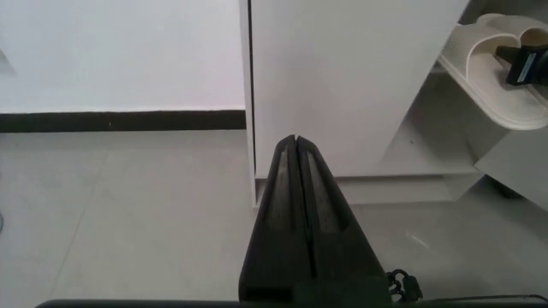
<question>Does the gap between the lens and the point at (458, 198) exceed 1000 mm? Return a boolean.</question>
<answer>False</answer>
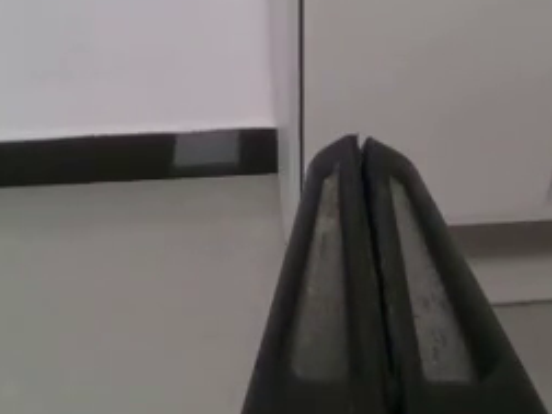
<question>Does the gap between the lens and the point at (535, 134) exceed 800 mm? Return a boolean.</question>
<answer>False</answer>
